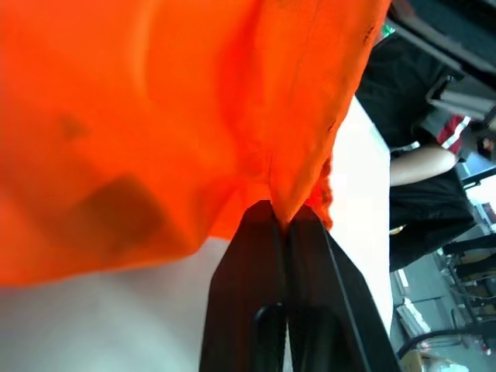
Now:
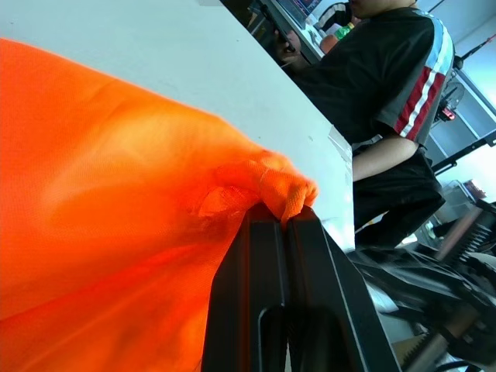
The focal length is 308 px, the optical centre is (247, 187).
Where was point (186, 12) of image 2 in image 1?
out of view
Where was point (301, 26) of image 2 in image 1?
hidden
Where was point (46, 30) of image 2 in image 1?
out of view
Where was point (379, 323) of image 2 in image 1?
on the gripper
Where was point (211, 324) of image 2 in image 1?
on the gripper
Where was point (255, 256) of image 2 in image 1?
on the gripper
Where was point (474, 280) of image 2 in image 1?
out of view
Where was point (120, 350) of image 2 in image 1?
out of view
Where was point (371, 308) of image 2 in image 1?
on the gripper
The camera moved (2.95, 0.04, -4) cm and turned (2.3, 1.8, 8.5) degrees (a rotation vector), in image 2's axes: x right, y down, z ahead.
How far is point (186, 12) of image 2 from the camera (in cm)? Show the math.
Same point in image 1: out of view, so can't triangulate
Depth ≈ 40.4 cm
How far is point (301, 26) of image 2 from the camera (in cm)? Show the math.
Same point in image 1: hidden, so can't triangulate
Depth ≈ 130.2 cm
